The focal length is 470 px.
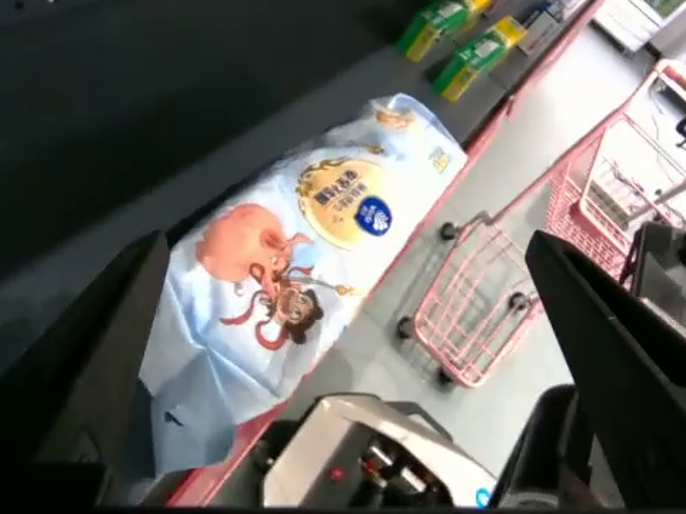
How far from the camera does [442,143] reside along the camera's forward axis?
29.7cm

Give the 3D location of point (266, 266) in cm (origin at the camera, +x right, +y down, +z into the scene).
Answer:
(-3.2, 0.4, 19.6)

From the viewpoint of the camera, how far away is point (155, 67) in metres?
0.363

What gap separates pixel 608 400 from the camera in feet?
0.303

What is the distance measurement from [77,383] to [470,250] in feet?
6.267

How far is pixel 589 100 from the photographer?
333.7cm

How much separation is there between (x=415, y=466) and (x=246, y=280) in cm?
109.5

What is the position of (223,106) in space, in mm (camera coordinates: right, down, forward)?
(-97, -122, 381)

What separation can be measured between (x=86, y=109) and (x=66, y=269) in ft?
0.410

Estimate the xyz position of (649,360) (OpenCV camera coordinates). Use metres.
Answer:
(0.052, 0.018, 0.083)

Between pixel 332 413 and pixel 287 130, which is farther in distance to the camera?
pixel 332 413

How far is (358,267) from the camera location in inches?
8.56

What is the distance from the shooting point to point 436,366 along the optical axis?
159.7cm

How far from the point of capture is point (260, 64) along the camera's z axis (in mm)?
427

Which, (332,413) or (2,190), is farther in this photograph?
(332,413)

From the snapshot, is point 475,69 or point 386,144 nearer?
point 386,144

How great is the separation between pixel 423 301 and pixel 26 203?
1.426 metres

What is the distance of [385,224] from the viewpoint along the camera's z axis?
0.773 feet

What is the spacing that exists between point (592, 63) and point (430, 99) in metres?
3.843

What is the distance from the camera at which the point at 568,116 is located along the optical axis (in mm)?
3045

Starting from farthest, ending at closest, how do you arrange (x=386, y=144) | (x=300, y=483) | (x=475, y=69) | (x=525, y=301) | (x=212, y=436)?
1. (x=525, y=301)
2. (x=300, y=483)
3. (x=475, y=69)
4. (x=386, y=144)
5. (x=212, y=436)

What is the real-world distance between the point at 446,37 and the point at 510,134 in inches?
83.12

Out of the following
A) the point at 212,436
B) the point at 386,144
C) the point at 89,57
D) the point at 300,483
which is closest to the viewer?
the point at 212,436
